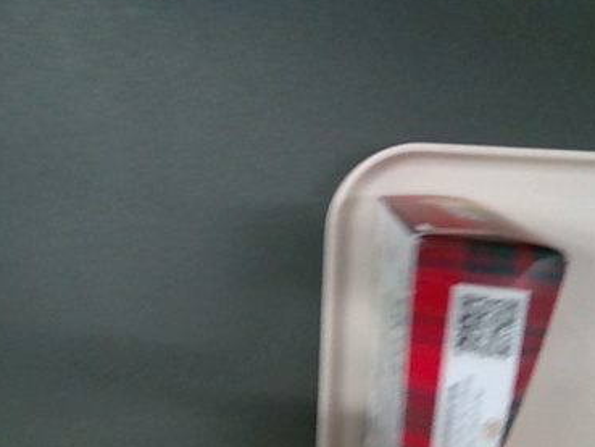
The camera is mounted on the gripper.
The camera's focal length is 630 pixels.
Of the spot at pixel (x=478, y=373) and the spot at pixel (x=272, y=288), the spot at pixel (x=272, y=288) is lower.
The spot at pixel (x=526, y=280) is 4.6 in above the table.
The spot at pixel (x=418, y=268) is 4.4 in above the table.
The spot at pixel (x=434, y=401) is 4.5 in above the table.
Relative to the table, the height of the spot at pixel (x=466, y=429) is 4.6 in.
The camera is 10.4 in above the table.
